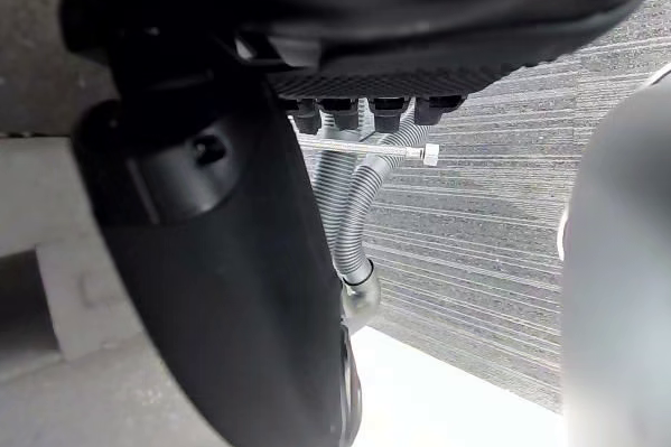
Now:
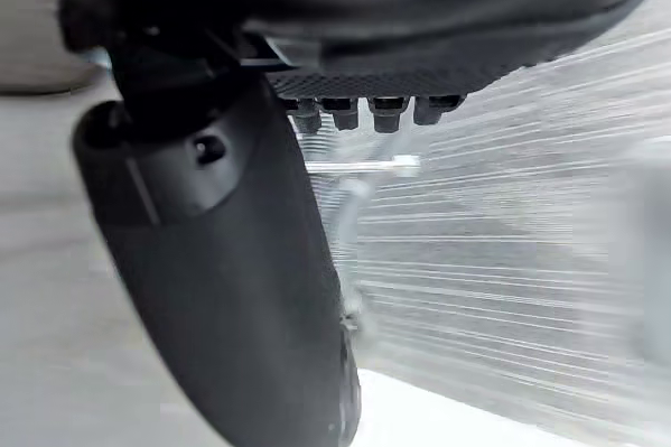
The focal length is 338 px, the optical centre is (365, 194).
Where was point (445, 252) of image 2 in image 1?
[451, 227]
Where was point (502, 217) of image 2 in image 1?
[512, 201]
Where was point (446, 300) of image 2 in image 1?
[446, 271]
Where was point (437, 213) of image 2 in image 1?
[449, 189]
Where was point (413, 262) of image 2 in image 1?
[420, 232]
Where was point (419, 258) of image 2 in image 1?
[426, 229]
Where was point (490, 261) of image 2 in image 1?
[493, 241]
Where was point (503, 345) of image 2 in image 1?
[494, 318]
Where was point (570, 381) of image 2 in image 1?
[551, 357]
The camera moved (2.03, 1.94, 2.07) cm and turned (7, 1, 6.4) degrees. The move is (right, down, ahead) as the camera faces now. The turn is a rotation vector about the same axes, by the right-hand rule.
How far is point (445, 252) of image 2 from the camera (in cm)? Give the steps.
In image 1: (451, 227)
Lens distortion: small
Without the rotation = (451, 227) rotated by (-7, -1, -6.4) degrees = (452, 259)
Shift in x = 452 - 445 = 7 px, too small to triangulate
Estimated depth ≈ 72.1 cm
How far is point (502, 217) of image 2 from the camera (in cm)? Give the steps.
In image 1: (512, 201)
Lens distortion: small
Without the rotation = (512, 201) rotated by (-7, -1, -6.4) degrees = (508, 226)
Shift in y = 226 - 217 = 9 px, too small to triangulate
Estimated depth ≈ 63.8 cm
